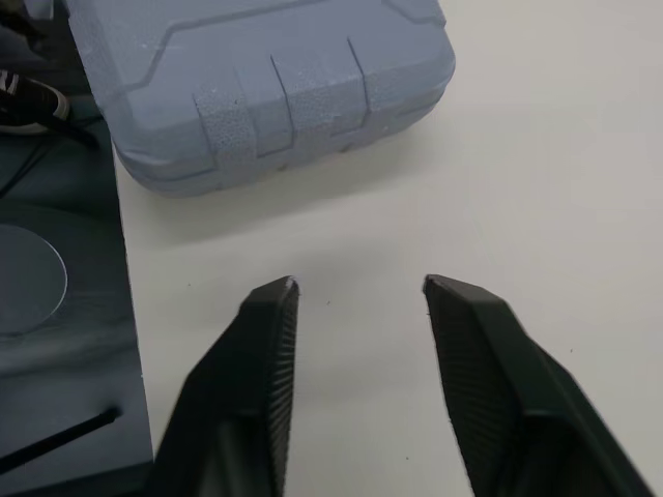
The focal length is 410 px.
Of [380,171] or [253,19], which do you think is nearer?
[253,19]

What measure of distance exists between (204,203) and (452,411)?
4.37 inches

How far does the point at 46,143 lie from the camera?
77.9 cm

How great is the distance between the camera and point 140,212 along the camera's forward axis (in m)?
0.15

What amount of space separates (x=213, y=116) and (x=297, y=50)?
33mm

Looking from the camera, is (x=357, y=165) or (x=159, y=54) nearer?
(x=159, y=54)

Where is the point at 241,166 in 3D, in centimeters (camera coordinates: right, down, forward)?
(-3.0, -2.8, 13.0)

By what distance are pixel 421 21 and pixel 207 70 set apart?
71mm

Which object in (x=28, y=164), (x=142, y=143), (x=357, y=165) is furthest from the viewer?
(x=28, y=164)

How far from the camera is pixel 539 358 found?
0.06 meters

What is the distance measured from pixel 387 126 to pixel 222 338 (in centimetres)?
10.4

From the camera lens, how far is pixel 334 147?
0.467ft

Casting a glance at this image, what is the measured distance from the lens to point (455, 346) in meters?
0.08

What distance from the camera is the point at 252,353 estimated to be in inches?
2.56

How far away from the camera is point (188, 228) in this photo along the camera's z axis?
0.15 meters

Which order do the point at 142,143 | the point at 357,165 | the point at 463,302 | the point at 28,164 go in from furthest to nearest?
the point at 28,164
the point at 357,165
the point at 142,143
the point at 463,302

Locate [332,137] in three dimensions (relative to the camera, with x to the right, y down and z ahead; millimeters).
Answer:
(-1, -39, 135)

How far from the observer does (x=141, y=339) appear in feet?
0.47

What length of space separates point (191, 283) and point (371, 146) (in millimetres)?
87

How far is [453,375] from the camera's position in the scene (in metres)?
0.08

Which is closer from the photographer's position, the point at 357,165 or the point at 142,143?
the point at 142,143

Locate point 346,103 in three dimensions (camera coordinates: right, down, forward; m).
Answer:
(0.003, -0.047, 0.125)

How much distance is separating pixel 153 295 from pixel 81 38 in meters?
0.08
